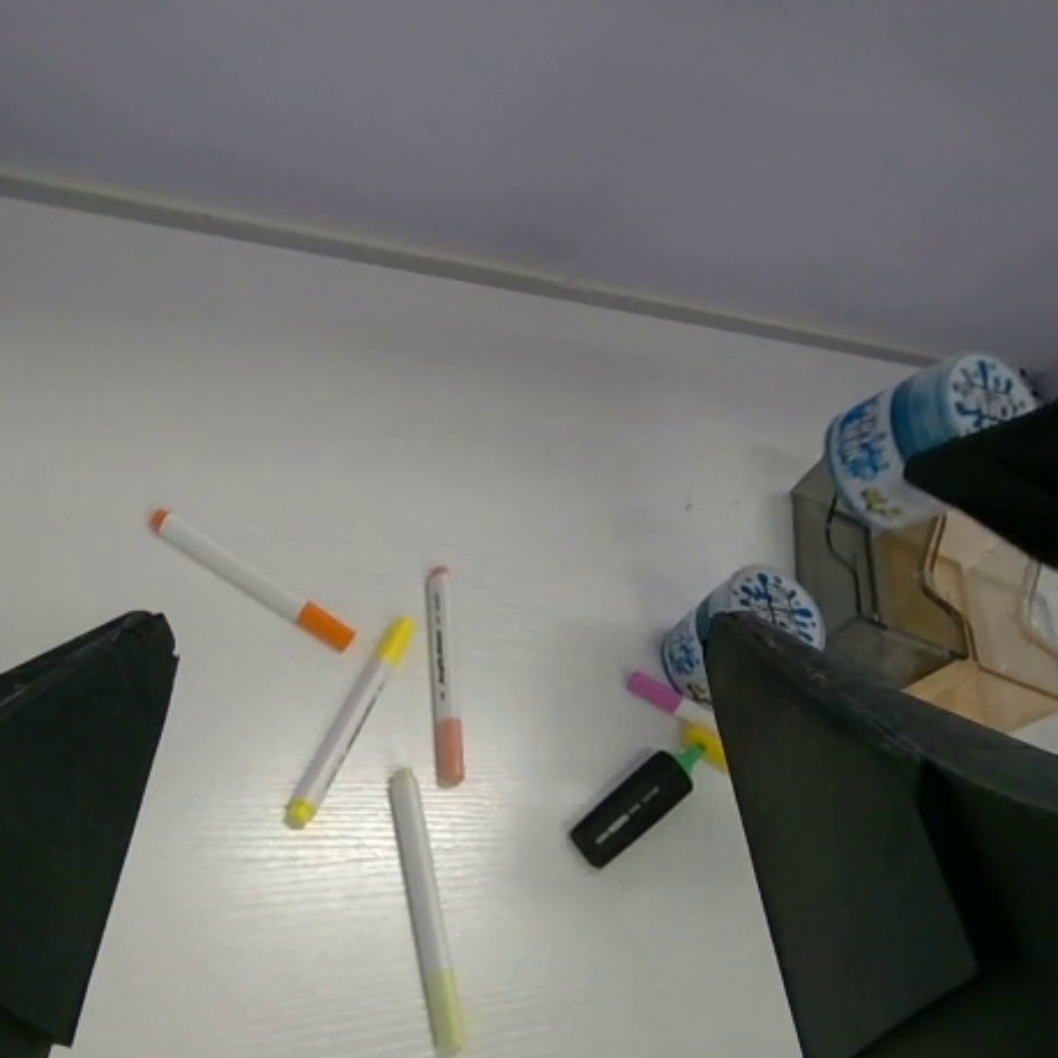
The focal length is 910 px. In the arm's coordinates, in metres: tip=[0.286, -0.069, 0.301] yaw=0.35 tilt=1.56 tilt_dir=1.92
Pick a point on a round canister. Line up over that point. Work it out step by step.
Round canister: pixel (964, 395)
Spot straight below the gripper: (219, 987)
Error right in the picture ≈ 0.240 m
Error up in the picture ≈ 0.191 m
Picture right, in the arm's axes = (cos(yaw), sin(yaw)) = (cos(0.35), sin(0.35)) = (0.939, 0.343)
Picture up, in the arm's axes = (-sin(yaw), cos(yaw)) = (-0.343, 0.939)
Move = error right * picture right + error up * picture up = 0.240 * (0.939, 0.343) + 0.191 * (-0.343, 0.939) = (0.160, 0.262) m
Goal = tip + move = (0.286, -0.069) + (0.160, 0.262) = (0.446, 0.193) m
Distance to move = sqrt(0.160^2 + 0.262^2) = 0.307 m
Lined up to begin with (within 0.02 m)? 0.307 >= 0.02, so no
